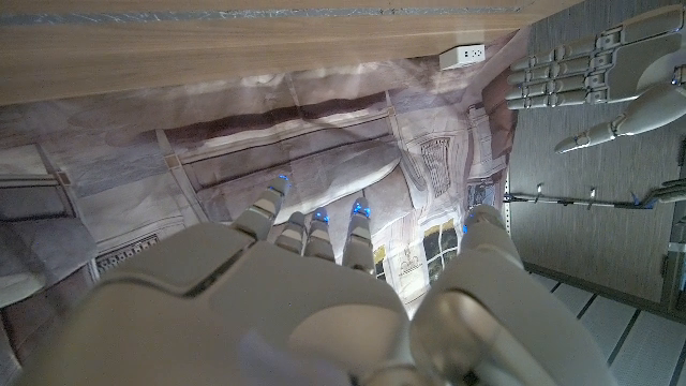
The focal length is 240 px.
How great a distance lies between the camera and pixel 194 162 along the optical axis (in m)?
0.464

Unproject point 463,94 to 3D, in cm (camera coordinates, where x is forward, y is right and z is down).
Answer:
(85.2, 41.6, -35.2)

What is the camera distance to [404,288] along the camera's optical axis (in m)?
0.862

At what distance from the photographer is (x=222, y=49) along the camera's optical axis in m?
0.361

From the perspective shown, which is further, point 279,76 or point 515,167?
point 515,167

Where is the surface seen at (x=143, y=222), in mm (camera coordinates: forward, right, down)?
(486, -417, 40)

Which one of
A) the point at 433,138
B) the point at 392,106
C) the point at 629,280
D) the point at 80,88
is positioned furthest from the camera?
the point at 629,280

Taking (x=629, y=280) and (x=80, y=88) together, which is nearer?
(x=80, y=88)

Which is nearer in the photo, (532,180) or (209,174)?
(209,174)

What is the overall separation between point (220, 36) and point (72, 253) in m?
0.434

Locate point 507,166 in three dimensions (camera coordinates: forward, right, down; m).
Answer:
(1.038, 0.699, -0.140)

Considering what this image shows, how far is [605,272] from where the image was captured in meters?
1.629

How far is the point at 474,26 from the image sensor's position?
1.871 ft

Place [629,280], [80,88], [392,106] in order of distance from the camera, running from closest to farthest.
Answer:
1. [80,88]
2. [392,106]
3. [629,280]

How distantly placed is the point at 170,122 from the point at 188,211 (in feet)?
0.542

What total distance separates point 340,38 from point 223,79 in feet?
0.833

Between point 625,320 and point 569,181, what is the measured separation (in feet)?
2.819

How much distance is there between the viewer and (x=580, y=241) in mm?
1679

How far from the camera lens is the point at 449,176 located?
869mm

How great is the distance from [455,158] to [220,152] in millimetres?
763

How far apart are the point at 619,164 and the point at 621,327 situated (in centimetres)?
93.6

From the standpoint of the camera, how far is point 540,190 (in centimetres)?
176.0

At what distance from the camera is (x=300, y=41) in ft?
1.317
